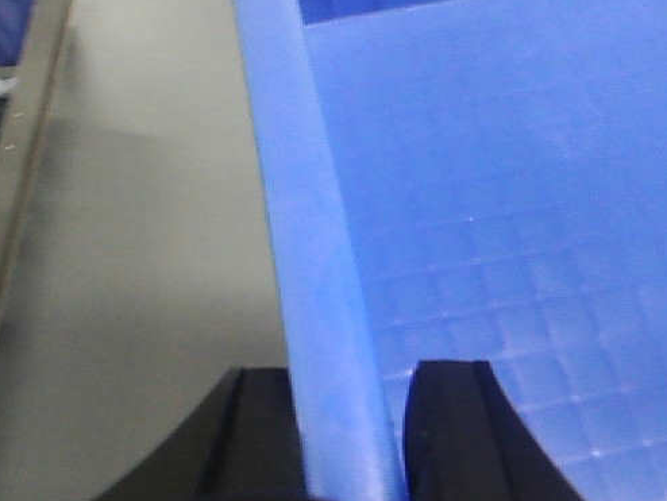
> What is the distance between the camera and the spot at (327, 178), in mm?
127 mm.
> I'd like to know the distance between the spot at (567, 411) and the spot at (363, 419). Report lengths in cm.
18.6 cm.
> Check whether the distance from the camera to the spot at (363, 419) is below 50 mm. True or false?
False.
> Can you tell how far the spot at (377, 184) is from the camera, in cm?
31.4 cm.
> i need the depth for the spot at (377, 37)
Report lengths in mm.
344 mm.
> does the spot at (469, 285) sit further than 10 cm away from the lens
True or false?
True.
